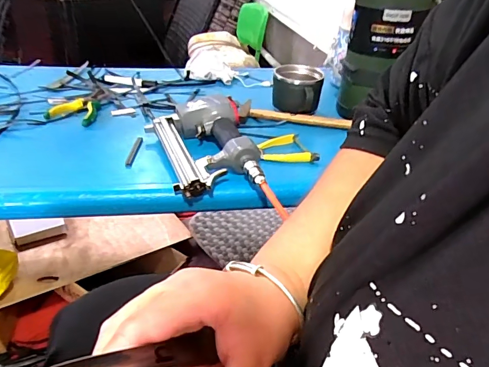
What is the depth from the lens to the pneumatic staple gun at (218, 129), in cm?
63.6
